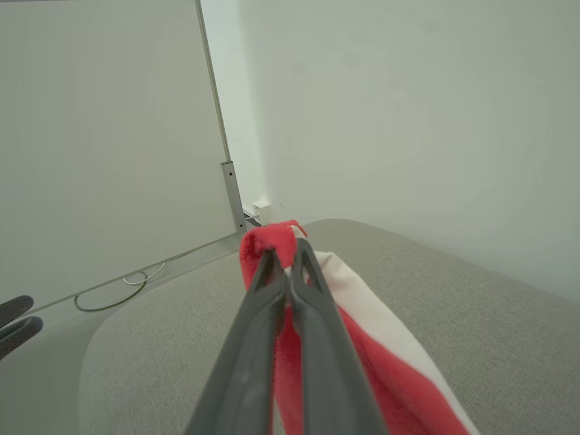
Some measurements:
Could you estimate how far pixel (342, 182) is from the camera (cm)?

approx. 83.6 centimetres

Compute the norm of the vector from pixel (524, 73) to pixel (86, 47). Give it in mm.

approx. 978 millimetres

